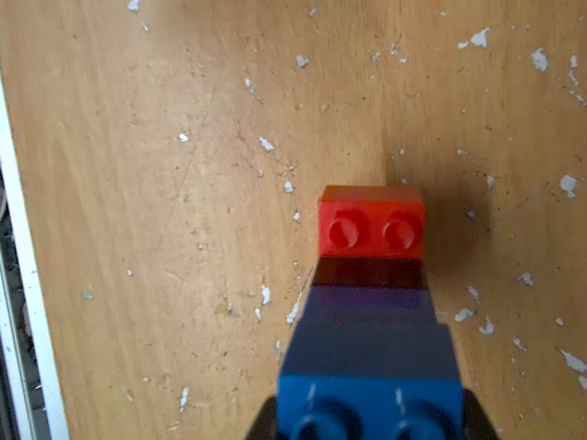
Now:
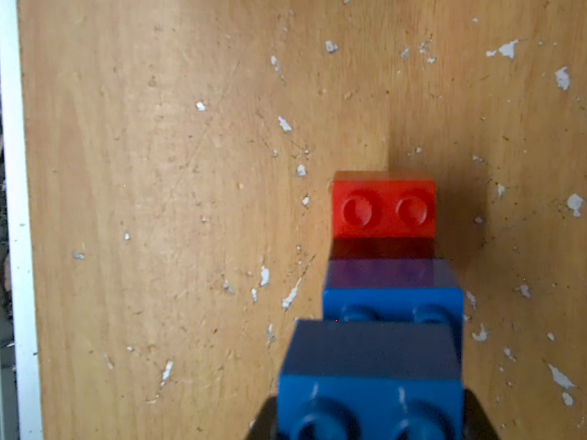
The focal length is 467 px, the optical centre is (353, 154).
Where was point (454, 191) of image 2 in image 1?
[443, 188]
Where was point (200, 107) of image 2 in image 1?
[183, 138]
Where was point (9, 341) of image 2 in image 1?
[36, 384]
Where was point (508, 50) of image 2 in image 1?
[480, 39]
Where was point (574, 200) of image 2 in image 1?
[567, 181]
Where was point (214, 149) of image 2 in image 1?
[201, 177]
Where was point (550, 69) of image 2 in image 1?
[526, 52]
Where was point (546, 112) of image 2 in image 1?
[527, 96]
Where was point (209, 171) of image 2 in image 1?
[199, 199]
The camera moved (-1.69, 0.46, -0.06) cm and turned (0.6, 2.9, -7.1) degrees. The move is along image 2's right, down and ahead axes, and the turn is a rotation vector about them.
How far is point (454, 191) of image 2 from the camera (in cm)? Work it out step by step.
In image 1: (443, 188)
Lens distortion: small
Without the rotation = (443, 188) rotated by (-0.6, -2.9, 7.1) degrees = (414, 202)
Parallax in x = 414 − 454 = -40 px
Pixels from centre = 414 − 353 = 61 px
Depth = (focal length × move right − pixels from centre × move ahead) / parallax = (467 × (-1.69) − 61 × (-0.06)) / (-40) = (-789.23 − (-3.66)) / (-40) = -785.57 / (-40) = 19.6 cm
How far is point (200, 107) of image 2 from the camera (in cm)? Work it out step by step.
In image 1: (183, 138)
Lens distortion: small
Without the rotation = (183, 138) rotated by (-0.6, -2.9, 7.1) degrees = (159, 120)
Parallax in x = 159 − 200 = -41 px
Pixels from centre = 159 − 353 = -194 px
Depth = (focal length × move right − pixels from centre × move ahead) / parallax = (467 × (-1.69) − (-194) × (-0.06)) / (-41) = (-789.23 − 11.64) / (-41) = -800.87 / (-41) = 19.5 cm
